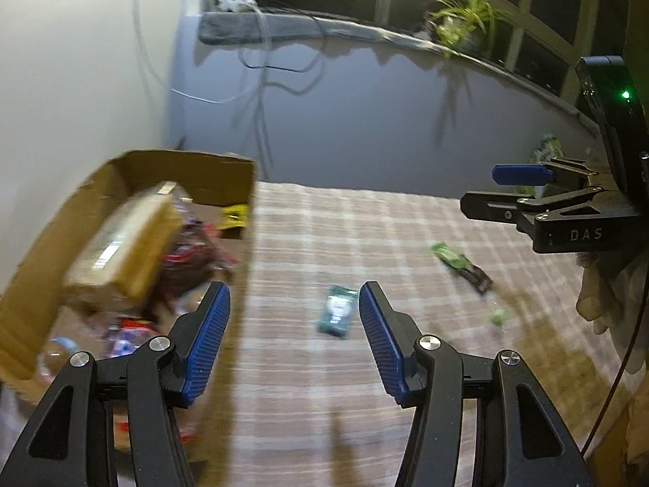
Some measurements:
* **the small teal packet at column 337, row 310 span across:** 1.0 in
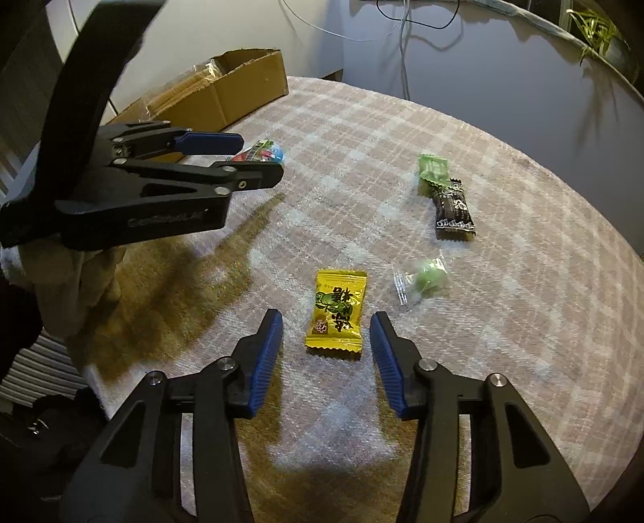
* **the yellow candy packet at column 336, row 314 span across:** 0.9 in
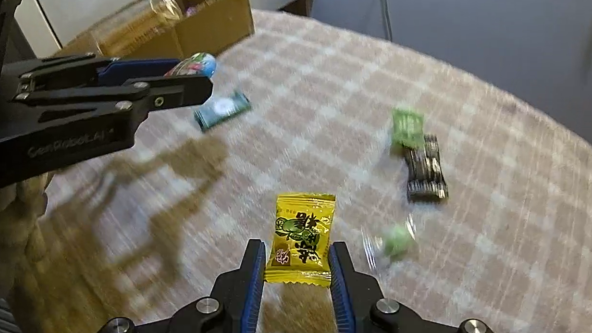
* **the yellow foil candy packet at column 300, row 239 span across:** 0.9 in
